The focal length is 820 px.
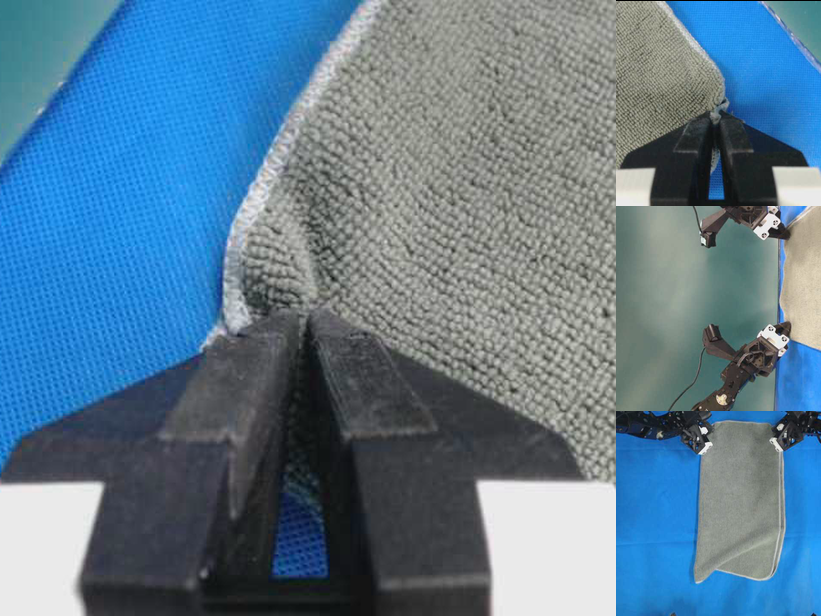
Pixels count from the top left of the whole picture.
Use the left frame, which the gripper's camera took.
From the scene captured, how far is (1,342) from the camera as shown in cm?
15.3

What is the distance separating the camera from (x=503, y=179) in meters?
0.172

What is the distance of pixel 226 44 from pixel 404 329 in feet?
0.223

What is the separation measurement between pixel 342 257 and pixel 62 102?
0.065 metres

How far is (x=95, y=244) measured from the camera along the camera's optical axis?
15.7 centimetres

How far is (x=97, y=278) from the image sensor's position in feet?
0.510

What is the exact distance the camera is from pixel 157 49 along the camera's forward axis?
16.5 cm

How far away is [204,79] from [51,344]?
0.198 ft

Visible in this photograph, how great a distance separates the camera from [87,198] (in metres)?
0.159

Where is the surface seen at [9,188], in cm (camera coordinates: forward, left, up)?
(16.0, 5.9, 2.4)

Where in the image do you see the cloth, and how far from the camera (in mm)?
(502, 231), 170 mm

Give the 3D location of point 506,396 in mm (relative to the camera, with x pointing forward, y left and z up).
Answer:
(164, -40, -18)

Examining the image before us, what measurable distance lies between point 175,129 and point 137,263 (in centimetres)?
2.8

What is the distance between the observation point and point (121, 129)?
0.162m

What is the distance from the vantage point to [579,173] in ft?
0.564
